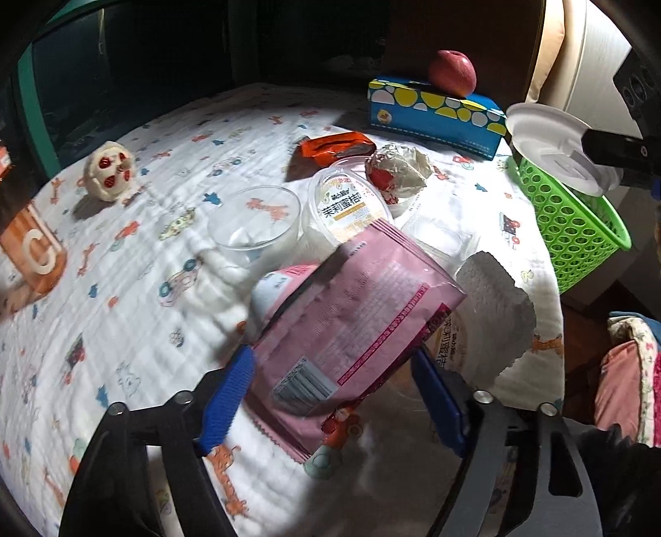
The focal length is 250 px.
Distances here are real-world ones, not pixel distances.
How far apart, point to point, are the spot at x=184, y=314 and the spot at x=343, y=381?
about 13.2 cm
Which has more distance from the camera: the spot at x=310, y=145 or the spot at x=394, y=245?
the spot at x=310, y=145
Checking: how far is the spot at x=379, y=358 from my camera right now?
about 9.9 cm
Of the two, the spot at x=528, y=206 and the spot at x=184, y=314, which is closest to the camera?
the spot at x=184, y=314
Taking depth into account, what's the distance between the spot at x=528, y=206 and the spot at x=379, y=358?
about 31.1 cm
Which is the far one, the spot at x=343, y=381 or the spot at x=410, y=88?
the spot at x=410, y=88
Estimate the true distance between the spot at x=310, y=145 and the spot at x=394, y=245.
about 23.2 cm
